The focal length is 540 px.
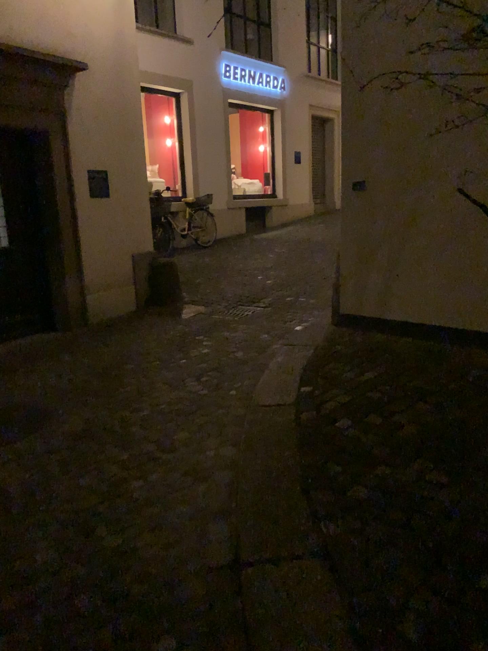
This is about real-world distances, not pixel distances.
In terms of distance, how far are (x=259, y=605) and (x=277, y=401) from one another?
62.7 inches

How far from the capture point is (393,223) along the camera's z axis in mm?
4156

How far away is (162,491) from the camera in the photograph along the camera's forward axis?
245cm

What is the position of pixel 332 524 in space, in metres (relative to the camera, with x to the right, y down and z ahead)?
(0.33, 0.76, 2.00)

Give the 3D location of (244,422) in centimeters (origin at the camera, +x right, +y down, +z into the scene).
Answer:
(1, 58, 304)

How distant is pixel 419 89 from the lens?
3812mm

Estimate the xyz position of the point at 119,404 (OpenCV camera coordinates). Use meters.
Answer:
(-0.80, 0.55, 3.48)

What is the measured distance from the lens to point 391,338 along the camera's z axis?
4.18m

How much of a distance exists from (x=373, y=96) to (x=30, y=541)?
3.68 meters

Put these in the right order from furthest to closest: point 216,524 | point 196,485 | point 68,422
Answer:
point 68,422 > point 196,485 > point 216,524

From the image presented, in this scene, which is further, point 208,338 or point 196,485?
point 208,338

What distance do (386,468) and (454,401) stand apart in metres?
0.82

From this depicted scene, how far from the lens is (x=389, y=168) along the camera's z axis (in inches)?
162

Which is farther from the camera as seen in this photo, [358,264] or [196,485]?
[358,264]

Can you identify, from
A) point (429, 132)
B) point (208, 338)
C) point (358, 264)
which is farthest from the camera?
point (208, 338)

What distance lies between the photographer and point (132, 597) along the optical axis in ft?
5.95

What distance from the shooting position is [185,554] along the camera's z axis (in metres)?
2.04

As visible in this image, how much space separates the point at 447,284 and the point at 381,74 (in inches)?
64.2

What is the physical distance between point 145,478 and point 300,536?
92 cm

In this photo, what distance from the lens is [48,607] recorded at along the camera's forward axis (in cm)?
178

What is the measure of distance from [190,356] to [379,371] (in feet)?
5.12

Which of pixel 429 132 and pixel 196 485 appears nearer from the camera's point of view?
pixel 196 485

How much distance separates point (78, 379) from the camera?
4.01m
